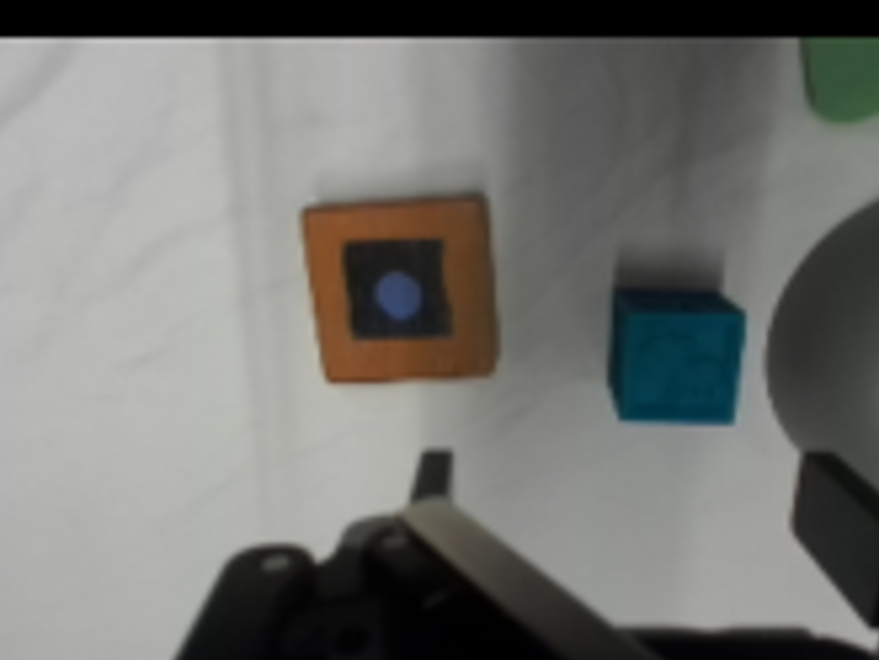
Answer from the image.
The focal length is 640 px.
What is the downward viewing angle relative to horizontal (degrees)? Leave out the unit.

75

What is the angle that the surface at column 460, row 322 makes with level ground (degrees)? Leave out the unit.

1

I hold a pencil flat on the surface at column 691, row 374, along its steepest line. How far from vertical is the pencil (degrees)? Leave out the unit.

87

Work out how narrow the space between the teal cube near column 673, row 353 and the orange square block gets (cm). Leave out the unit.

6

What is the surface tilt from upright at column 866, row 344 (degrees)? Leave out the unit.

54

